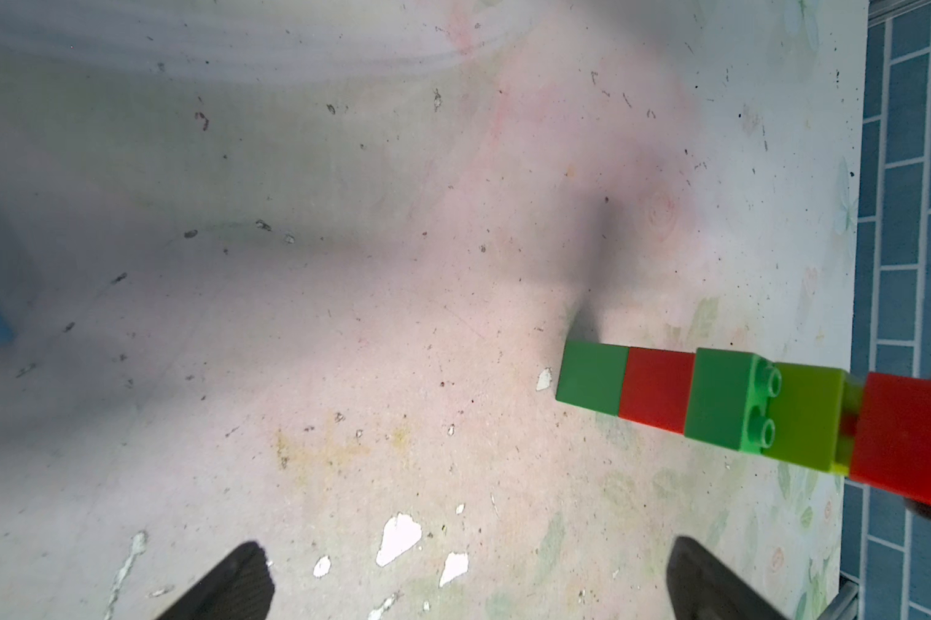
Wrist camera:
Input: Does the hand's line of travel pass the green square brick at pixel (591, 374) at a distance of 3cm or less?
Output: No.
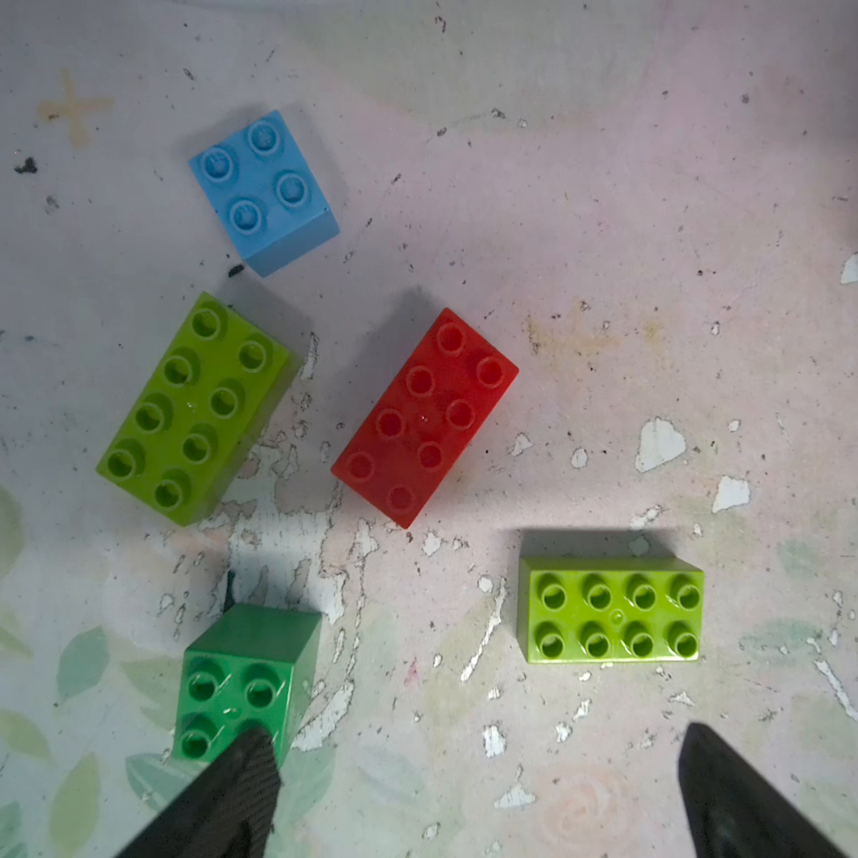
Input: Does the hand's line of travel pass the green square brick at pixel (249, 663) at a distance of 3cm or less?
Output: No.
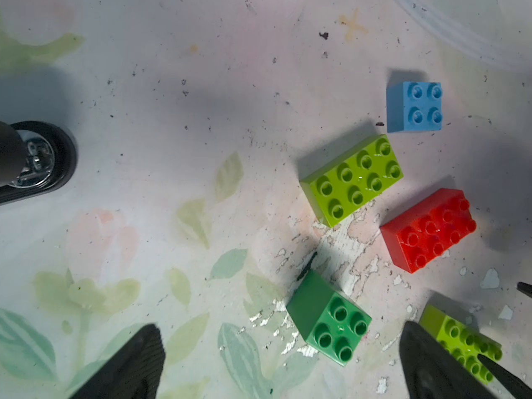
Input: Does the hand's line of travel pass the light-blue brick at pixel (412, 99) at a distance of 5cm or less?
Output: No.
